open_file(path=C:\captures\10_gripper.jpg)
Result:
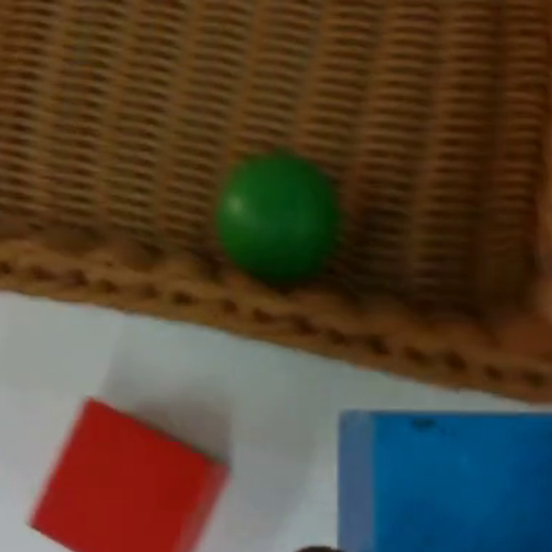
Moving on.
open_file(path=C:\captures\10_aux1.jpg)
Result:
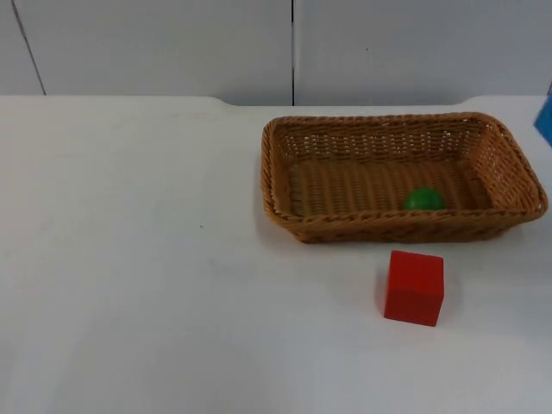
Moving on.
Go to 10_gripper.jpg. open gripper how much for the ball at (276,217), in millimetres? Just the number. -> 42
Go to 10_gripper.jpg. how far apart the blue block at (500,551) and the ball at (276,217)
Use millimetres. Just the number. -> 209
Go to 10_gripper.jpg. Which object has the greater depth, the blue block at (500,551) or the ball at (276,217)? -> ball
